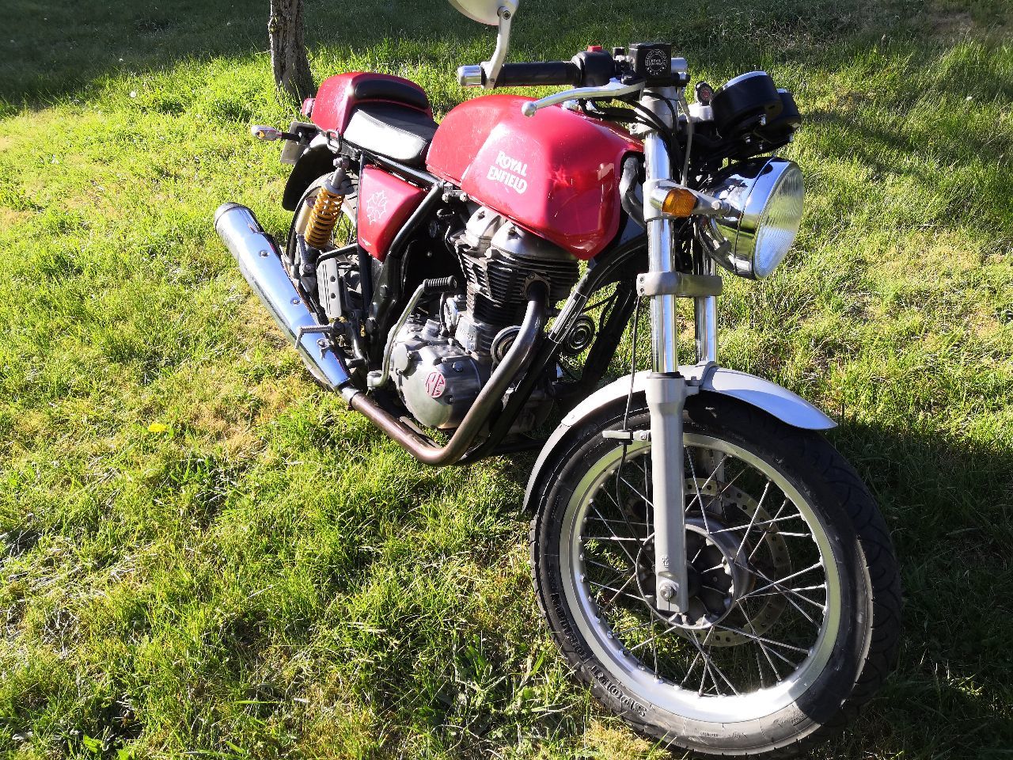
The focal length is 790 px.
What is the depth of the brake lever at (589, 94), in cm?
108.1
